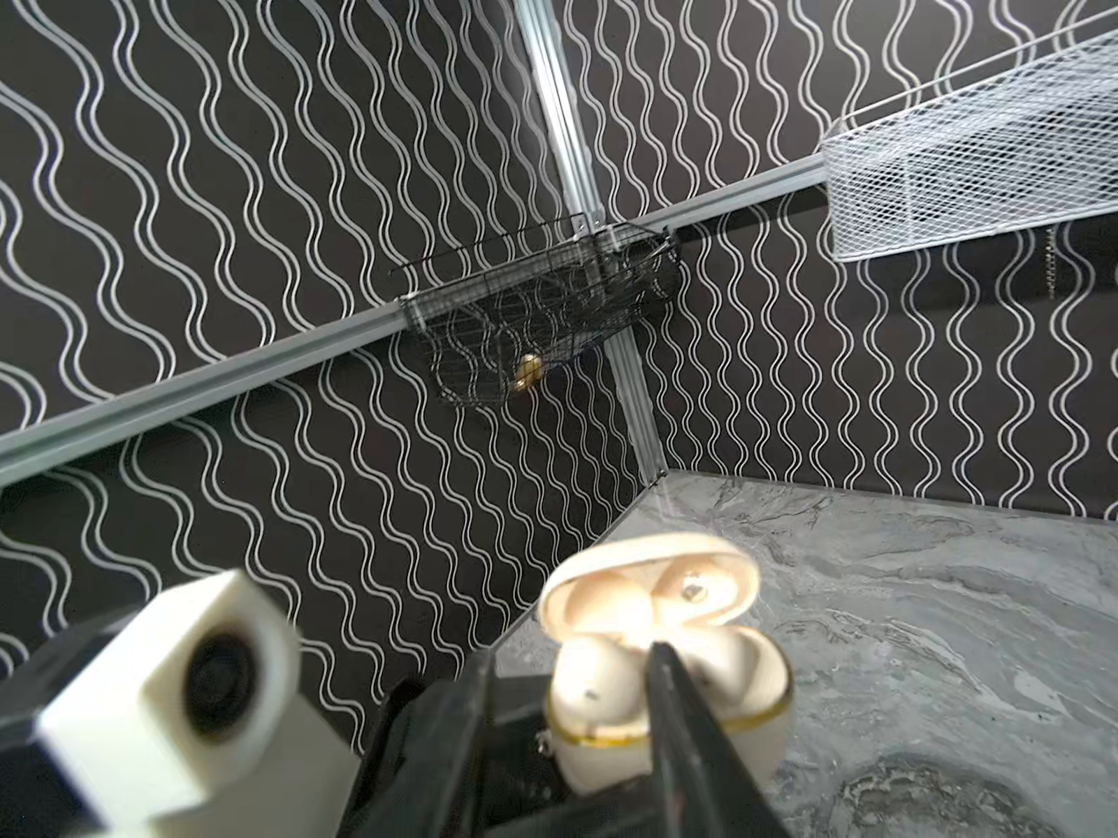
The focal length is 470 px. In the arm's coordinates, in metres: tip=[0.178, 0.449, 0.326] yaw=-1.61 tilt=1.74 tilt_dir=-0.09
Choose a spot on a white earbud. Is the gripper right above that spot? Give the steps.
White earbud: pixel (597, 691)
Going straight down, the gripper lands at: (579, 709)
Gap right in the picture ≈ 0.005 m
Gap up in the picture ≈ 0.001 m
Picture right, in the arm's axes = (cos(yaw), sin(yaw)) = (cos(-1.61), sin(-1.61)) = (-0.039, -0.999)
Picture up, in the arm's axes = (-sin(yaw), cos(yaw)) = (0.999, -0.039)
Move = gap right × picture right + gap up × picture up = 0.005 × (-0.039, -0.999) + 0.001 × (0.999, -0.039) = (0.001, -0.005) m
Target = tip + move = (0.178, 0.449) + (0.001, -0.005) = (0.179, 0.444) m
Length of the move = √(0.001² + (-0.005)²) = 0.005 m
Lined up (within 0.02 m)? 0.005 < 0.02, so yes
